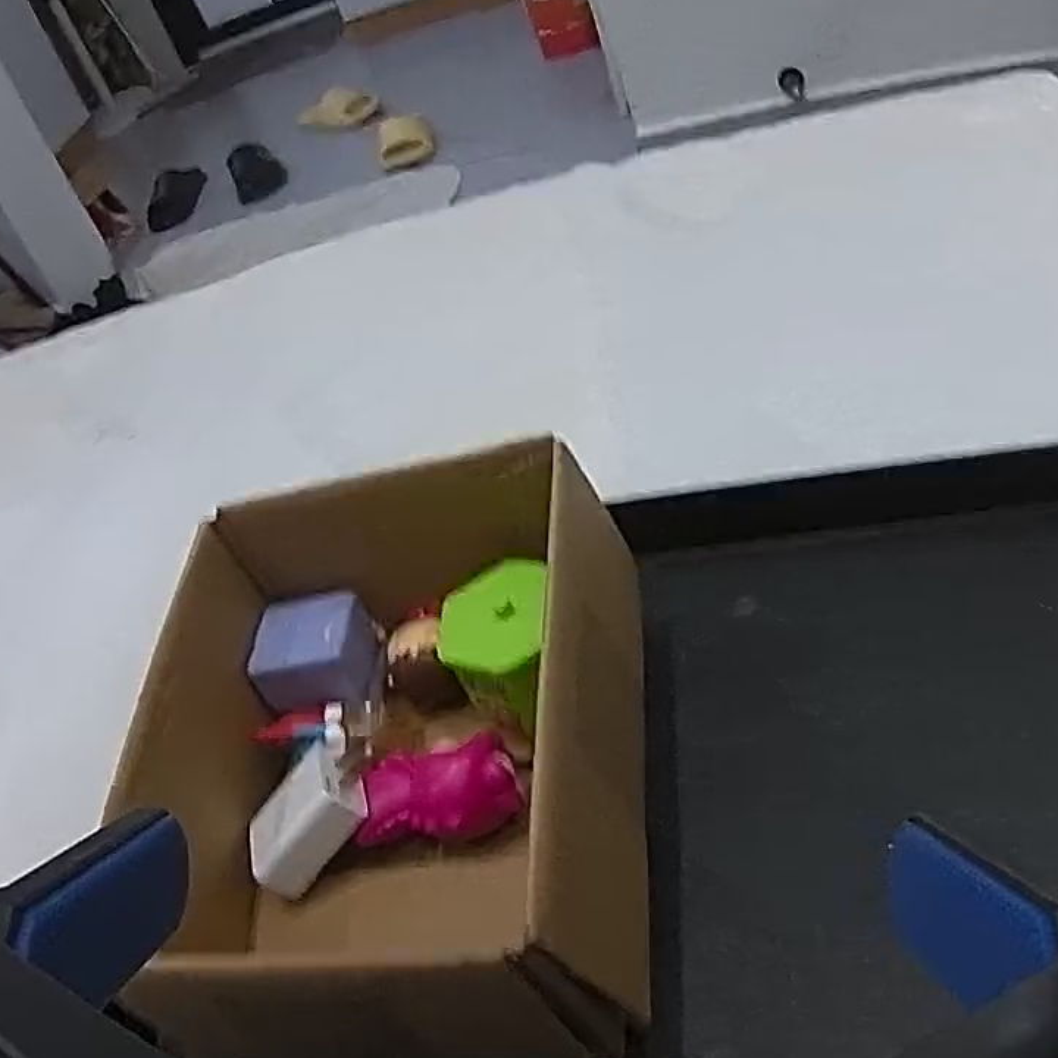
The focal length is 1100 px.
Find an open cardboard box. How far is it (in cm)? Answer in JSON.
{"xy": [594, 864], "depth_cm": 30.0}
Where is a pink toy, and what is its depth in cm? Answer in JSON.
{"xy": [440, 791], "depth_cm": 36.8}
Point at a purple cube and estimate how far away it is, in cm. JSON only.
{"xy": [307, 647], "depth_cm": 41.5}
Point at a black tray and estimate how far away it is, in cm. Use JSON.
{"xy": [947, 703], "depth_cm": 36.3}
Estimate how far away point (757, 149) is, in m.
0.680
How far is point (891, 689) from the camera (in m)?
0.374
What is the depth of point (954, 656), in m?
0.374
